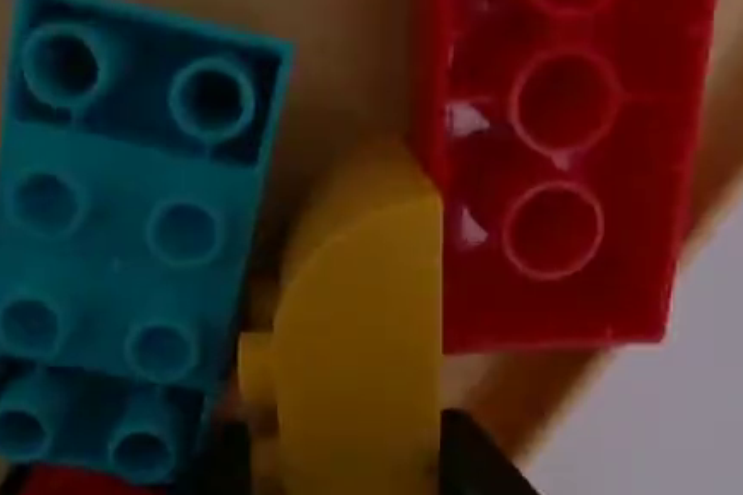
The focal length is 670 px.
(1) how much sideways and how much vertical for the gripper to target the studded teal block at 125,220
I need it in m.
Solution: 0.027 to the left / 0.036 up
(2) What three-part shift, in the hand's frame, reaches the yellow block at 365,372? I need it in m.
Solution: 0.002 to the right / 0.021 up / 0.008 back
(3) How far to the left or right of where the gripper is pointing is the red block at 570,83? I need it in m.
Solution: 0.027 to the right
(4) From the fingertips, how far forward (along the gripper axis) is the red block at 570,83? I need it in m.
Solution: 0.009
